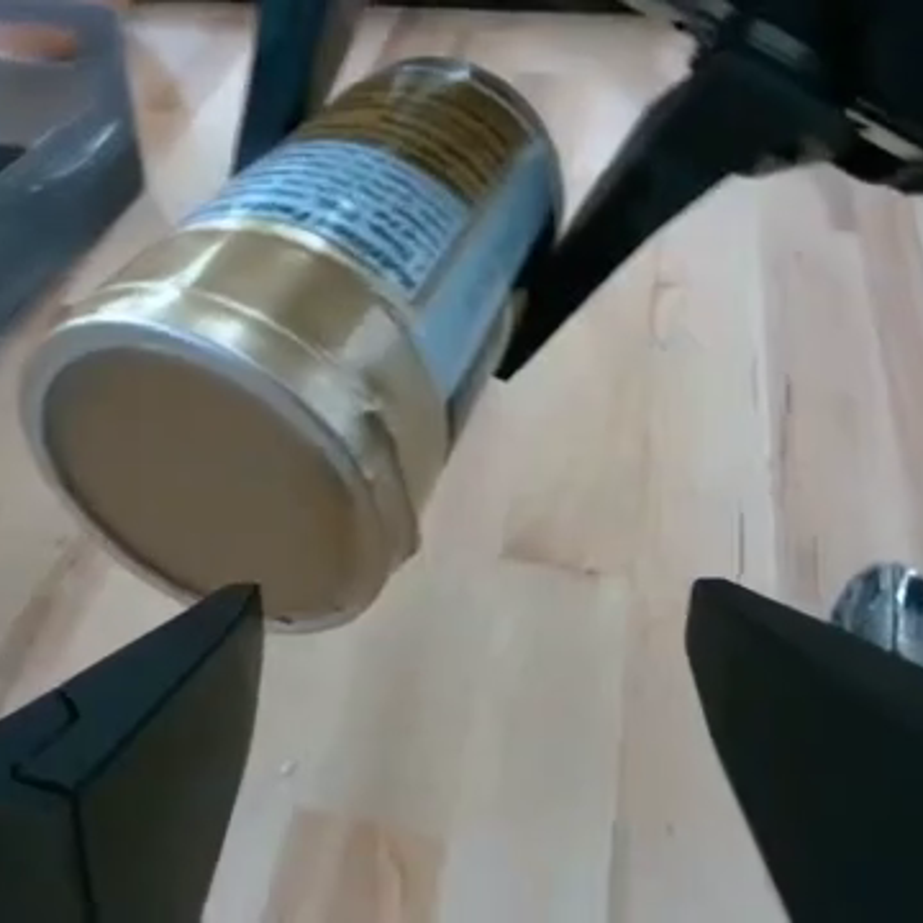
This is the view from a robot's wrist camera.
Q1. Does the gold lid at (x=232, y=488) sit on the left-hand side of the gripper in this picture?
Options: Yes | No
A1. Yes

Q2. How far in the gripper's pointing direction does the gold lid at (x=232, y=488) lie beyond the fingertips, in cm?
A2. 1.0 cm

